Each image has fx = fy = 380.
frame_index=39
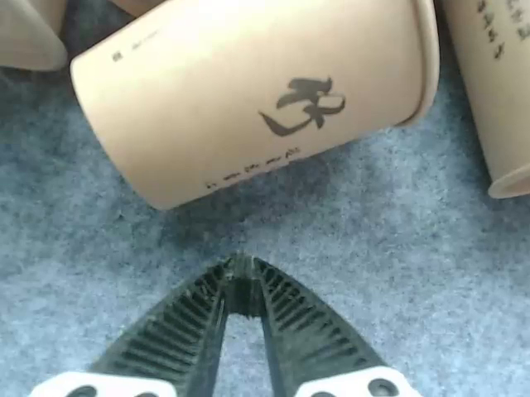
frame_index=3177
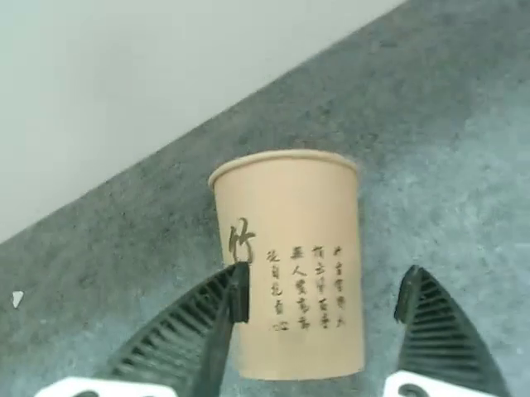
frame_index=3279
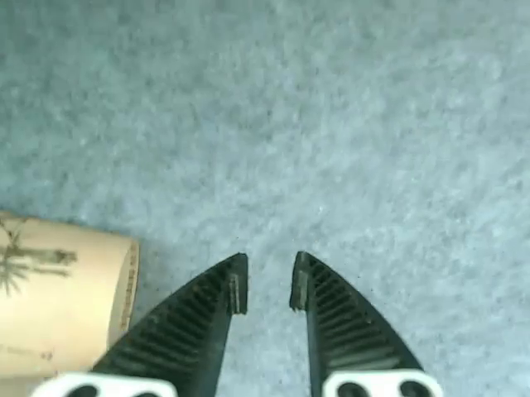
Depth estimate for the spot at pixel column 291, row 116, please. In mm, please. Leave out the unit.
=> 164
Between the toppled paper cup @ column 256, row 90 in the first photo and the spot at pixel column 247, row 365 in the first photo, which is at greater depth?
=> spot at pixel column 247, row 365 in the first photo
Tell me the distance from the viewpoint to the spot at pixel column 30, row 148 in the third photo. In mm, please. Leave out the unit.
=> 176
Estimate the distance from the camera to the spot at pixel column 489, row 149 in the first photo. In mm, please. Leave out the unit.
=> 138
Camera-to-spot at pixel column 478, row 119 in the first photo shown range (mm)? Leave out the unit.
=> 143
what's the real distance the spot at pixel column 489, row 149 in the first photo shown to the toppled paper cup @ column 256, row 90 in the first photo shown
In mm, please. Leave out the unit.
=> 97
